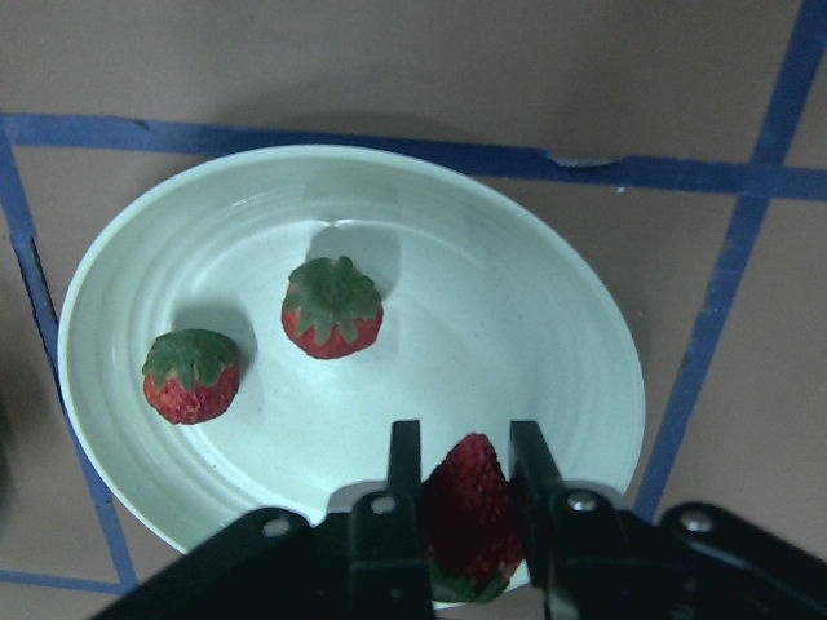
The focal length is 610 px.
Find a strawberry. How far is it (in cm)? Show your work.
Location: (190, 371)
Endpoints: (145, 377), (239, 377)
Apparent span = 239 - 145 = 94 px
Real span ≈ 3.0 cm
Depth = focal length × real span / apparent span = 610 × 3.0 / 94 = 19.5 cm
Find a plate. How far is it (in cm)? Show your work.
Location: (504, 330)
Endpoints: (60, 372), (609, 296)
Apparent span = √((609 - 60)² + (372 - 296)²) = 554 px
Real span ≈ 17.7 cm
Depth = focal length × real span / apparent span = 610 × 17.7 / 554 = 19.5 cm
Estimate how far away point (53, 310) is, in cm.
22.3
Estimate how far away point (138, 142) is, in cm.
18.6
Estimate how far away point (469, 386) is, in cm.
21.8
